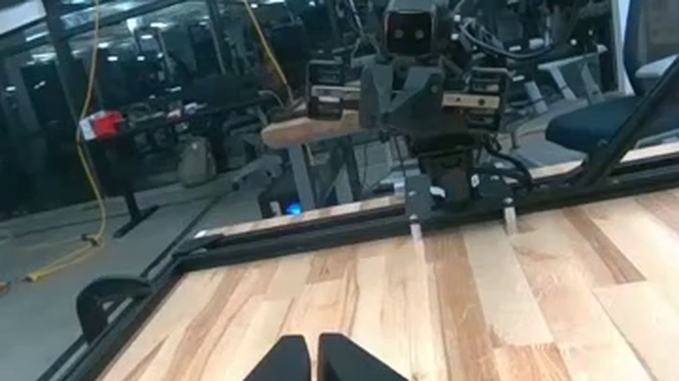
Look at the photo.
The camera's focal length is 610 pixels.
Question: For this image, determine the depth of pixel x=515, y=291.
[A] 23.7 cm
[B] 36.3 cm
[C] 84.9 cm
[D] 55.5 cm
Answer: [D] 55.5 cm

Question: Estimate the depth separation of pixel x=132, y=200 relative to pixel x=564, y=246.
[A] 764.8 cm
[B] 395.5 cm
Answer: [B] 395.5 cm

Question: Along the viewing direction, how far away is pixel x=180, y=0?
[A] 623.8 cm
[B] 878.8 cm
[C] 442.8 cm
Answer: [C] 442.8 cm

